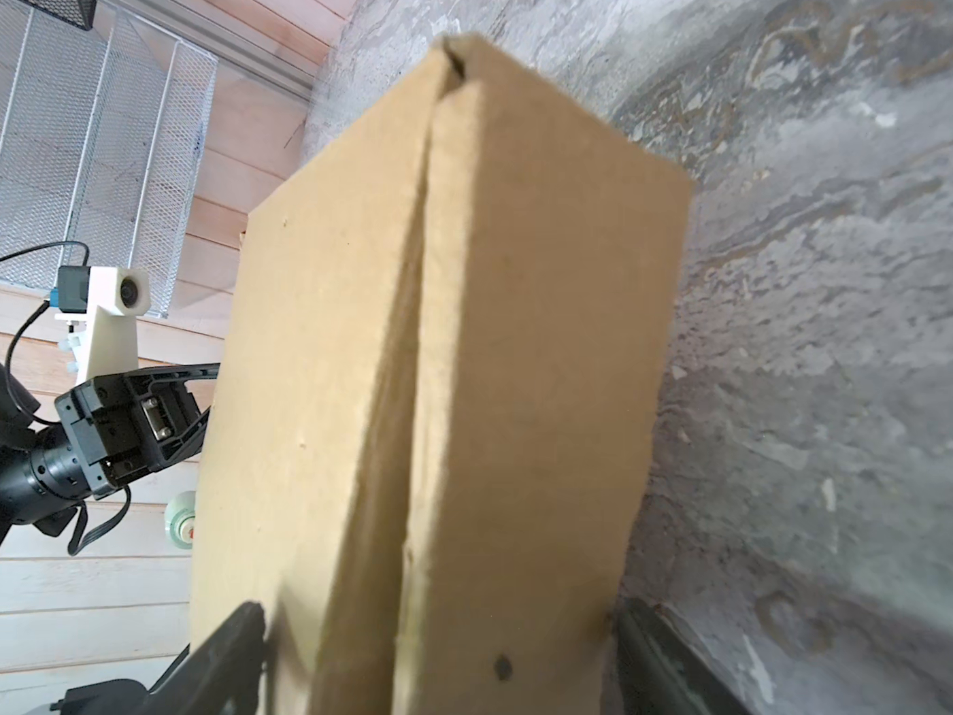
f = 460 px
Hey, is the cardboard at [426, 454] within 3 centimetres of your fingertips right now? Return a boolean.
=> False
